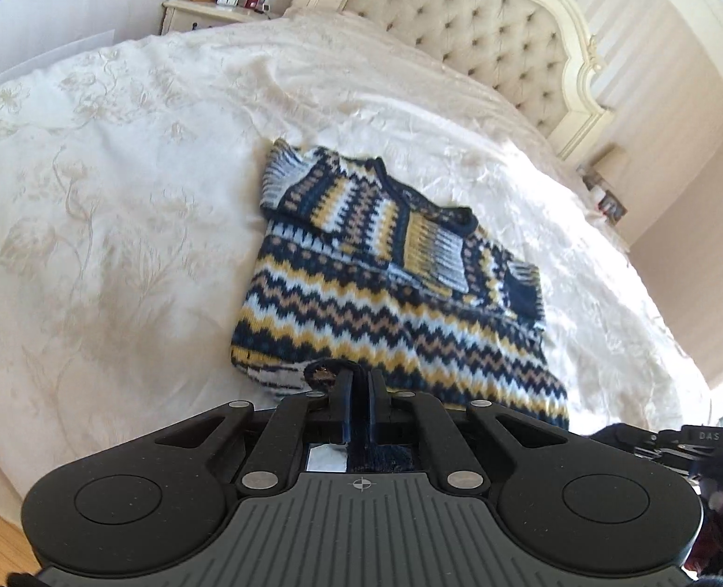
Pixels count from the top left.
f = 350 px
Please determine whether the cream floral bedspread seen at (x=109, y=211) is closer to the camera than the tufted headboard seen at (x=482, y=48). Yes
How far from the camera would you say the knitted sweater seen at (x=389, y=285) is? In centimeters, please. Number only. 35.0
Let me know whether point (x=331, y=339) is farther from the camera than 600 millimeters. No
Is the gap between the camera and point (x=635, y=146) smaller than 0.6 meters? No
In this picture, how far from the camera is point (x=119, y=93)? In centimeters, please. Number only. 31.7
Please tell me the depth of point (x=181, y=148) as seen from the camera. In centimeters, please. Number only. 32.9
